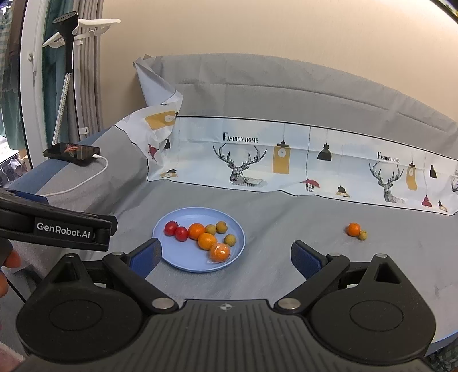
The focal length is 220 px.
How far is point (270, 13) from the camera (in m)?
0.656
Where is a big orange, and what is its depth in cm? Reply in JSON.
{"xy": [196, 229], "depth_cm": 45.7}
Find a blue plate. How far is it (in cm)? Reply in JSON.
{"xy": [185, 256], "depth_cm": 42.0}
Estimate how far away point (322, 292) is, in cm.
6.2
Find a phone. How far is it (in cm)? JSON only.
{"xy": [73, 152], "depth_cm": 41.2}
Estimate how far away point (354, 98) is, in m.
0.650
